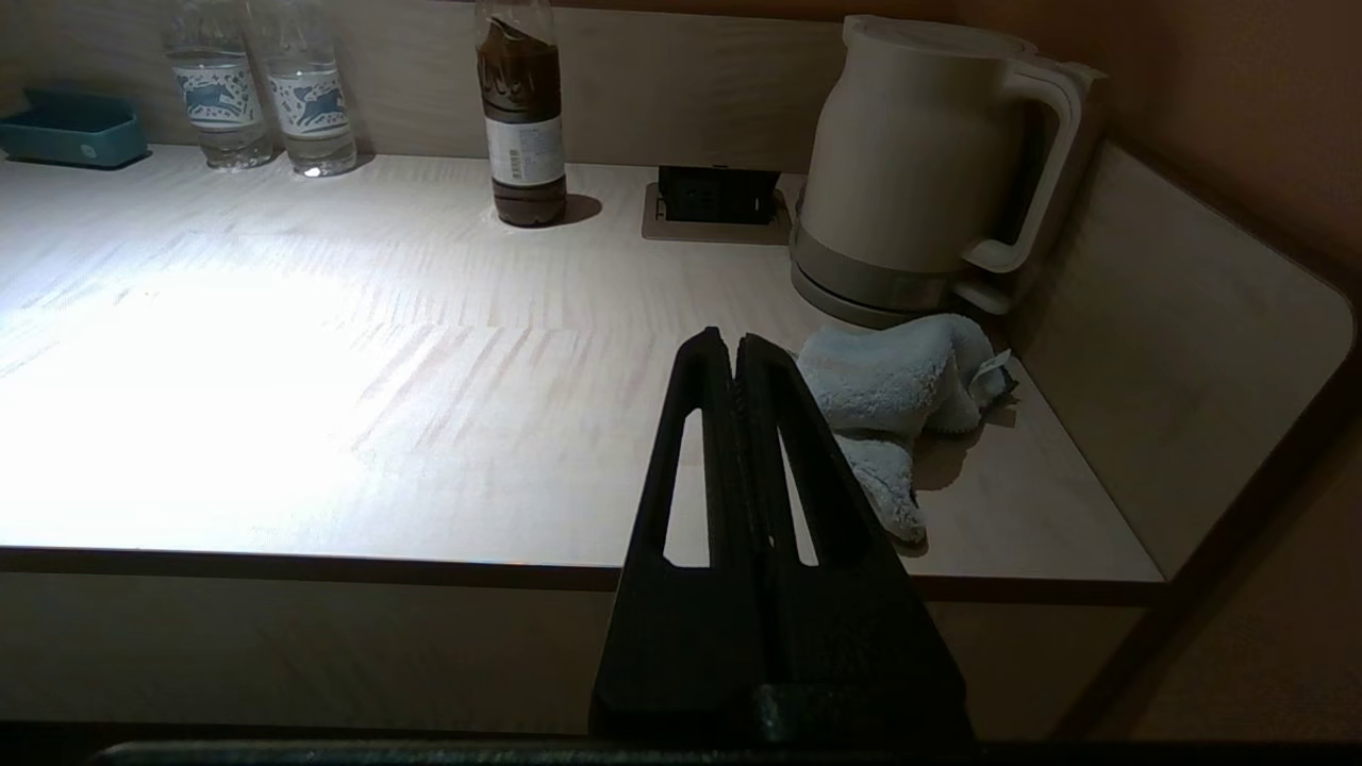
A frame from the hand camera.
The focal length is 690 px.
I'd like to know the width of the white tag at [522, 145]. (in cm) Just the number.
6.0
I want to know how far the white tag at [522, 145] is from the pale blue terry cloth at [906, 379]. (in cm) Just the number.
37.5
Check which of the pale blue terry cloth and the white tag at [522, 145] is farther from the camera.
white tag
